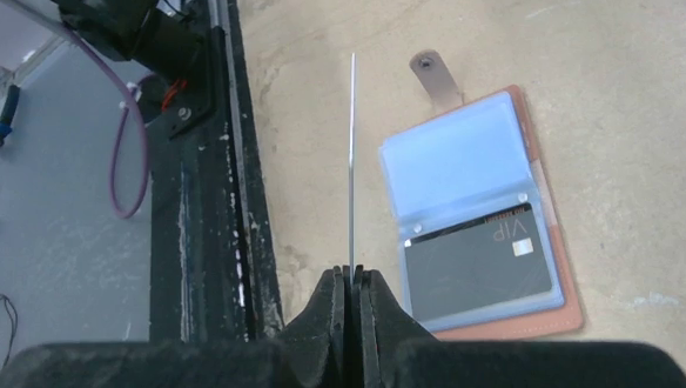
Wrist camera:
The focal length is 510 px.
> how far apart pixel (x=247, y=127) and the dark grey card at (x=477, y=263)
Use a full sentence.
Pixel (x=247, y=127) and the dark grey card at (x=477, y=263) are 0.284 m apart.
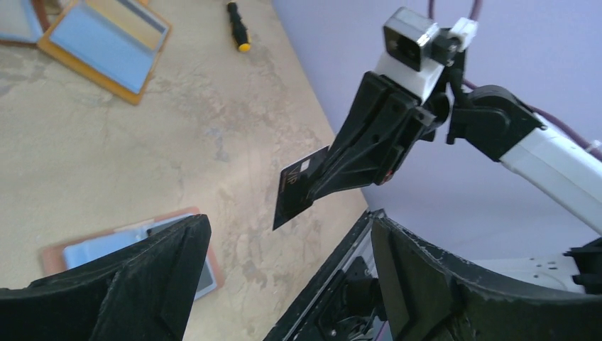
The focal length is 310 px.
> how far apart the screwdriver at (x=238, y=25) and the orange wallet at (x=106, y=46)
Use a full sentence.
The screwdriver at (x=238, y=25) and the orange wallet at (x=106, y=46) are 0.252 m apart.
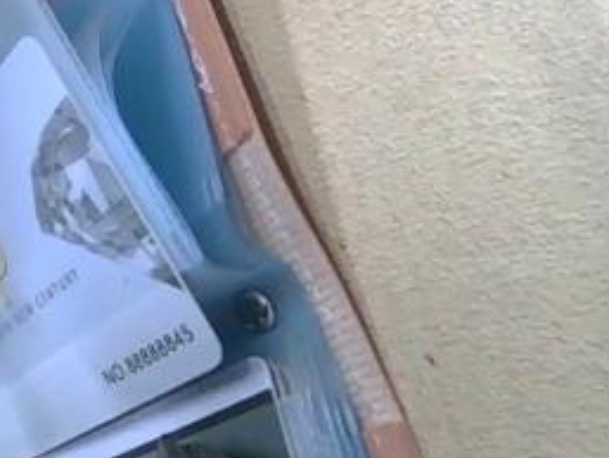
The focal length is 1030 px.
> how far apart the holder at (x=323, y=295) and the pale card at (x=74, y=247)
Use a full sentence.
The holder at (x=323, y=295) and the pale card at (x=74, y=247) are 0.038 m apart.
